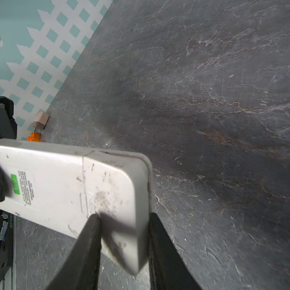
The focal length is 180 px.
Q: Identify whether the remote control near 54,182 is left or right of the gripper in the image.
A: Left.
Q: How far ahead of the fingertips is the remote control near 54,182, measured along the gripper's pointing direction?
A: 0.022 m.
